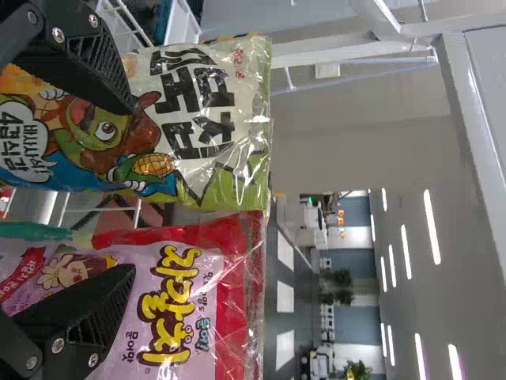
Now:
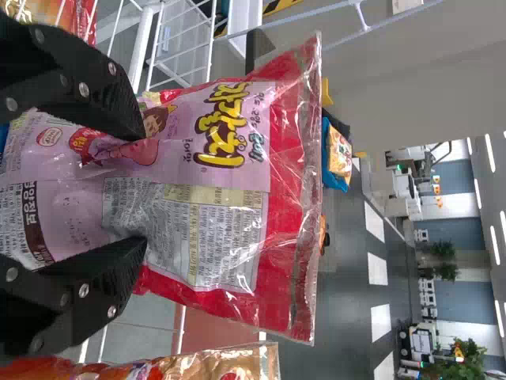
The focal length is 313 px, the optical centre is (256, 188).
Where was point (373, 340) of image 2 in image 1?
[277, 368]
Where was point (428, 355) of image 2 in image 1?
[325, 379]
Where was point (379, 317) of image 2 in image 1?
[284, 344]
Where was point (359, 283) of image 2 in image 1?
[267, 311]
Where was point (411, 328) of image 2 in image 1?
[312, 353]
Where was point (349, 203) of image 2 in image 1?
hidden
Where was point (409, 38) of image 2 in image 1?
[327, 103]
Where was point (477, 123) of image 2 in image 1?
[376, 179]
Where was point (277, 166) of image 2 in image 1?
[222, 353]
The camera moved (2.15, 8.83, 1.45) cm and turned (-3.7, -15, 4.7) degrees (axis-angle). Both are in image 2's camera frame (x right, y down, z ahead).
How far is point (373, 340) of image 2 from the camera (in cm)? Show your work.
In image 1: (277, 368)
Lens distortion: small
Corrected for the turn = (277, 368) rotated by (3.7, 15, -4.7) degrees = (375, 346)
Parallax in y = 346 − 340 = 6 px, too small to triangulate
Estimated depth ≈ 485.9 cm
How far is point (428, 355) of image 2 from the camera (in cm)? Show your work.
In image 1: (325, 379)
Lens distortion: small
Corrected for the turn = (325, 379) rotated by (3.7, 15, -4.7) degrees = (430, 360)
Parallax in y = 360 − 355 = 5 px, too small to triangulate
Estimated depth ≈ 662.5 cm
